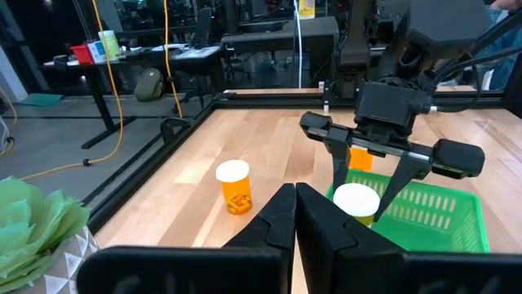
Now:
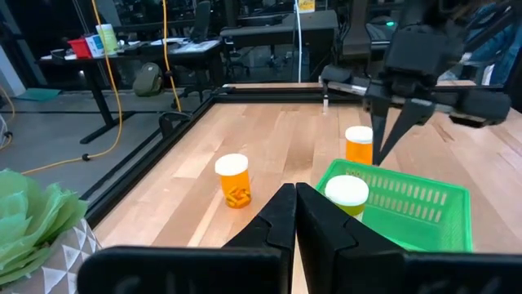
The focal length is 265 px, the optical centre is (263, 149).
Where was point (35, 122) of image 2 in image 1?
[37, 127]
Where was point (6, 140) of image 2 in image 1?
[7, 145]
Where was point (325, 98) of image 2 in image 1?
[326, 104]
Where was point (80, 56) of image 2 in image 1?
[82, 62]
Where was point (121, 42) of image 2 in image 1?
[123, 48]
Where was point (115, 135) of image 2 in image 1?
[116, 141]
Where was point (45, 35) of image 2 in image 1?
[48, 41]
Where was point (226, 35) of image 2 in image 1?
[227, 41]
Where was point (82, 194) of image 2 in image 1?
[83, 200]
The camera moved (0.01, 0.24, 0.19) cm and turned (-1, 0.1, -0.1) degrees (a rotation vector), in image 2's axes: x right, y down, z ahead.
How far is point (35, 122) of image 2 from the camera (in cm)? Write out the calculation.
In image 1: (37, 127)
Lens distortion: small
Corrected for the turn = (37, 127) rotated by (1, -0.1, 0.1) degrees = (36, 122)
Parallax in x = 36 − 35 = 1 px, too small to triangulate
Estimated depth ≈ 307.6 cm
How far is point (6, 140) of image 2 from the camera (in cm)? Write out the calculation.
In image 1: (7, 145)
Lens distortion: small
Corrected for the turn = (7, 145) rotated by (1, -0.1, 0.1) degrees = (6, 140)
Parallax in x = 6 − 6 = 0 px, too small to triangulate
Estimated depth ≈ 268.0 cm
